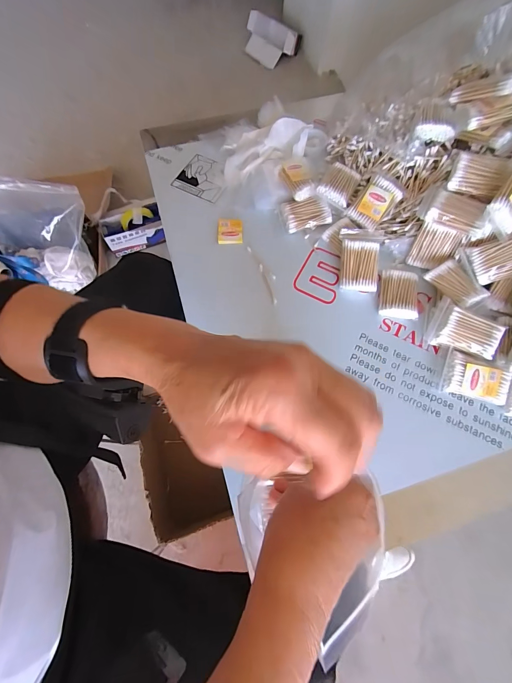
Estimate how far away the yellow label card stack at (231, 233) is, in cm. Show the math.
Endpoints: (230, 218), (230, 244)
Real size ≈ 4.4 cm
Size in pixels = 244 − 218 = 26 px
Focal length ≈ 310 px
Distance from the camera = focal length × real size ÷ size in pixels = 310 × 4.4 ÷ 26 = 52.5 cm
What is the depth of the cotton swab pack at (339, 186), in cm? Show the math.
Endpoints: (348, 167), (329, 203)
Real size ≈ 6.6 cm
Size in pixels = √((348 − 329)² + (203 − 167)²) = 41 px
Distance from the camera = focal length × real size ÷ size in pixels = 310 × 6.6 ÷ 41 = 49.9 cm
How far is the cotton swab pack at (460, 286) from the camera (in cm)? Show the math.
Endpoints: (437, 266), (475, 304)
Real size ≈ 7.9 cm
Size in pixels = √((475 − 437)² + (304 − 266)²) = 54 px
Distance from the camera = focal length × real size ÷ size in pixels = 310 × 7.9 ÷ 54 = 45.4 cm
